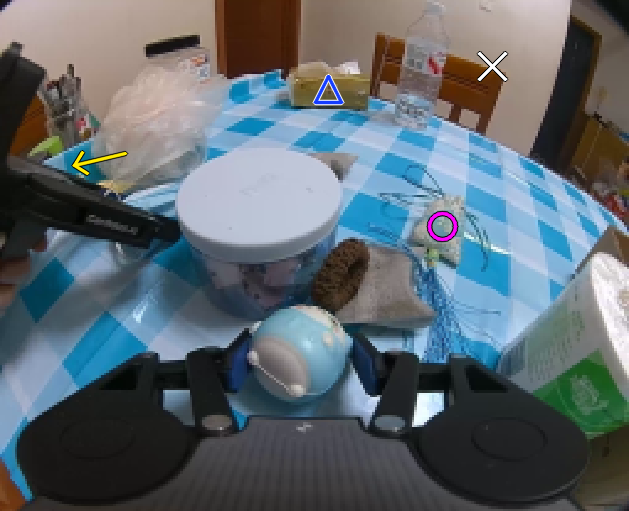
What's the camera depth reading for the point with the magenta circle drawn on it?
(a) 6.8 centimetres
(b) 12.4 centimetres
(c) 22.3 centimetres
c
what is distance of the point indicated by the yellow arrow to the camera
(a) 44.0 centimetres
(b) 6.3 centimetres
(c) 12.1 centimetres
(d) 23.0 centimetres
d
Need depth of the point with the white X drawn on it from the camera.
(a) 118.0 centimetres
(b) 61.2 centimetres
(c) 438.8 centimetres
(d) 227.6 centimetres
a
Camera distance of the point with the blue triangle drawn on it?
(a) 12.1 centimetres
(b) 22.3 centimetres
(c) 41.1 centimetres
c
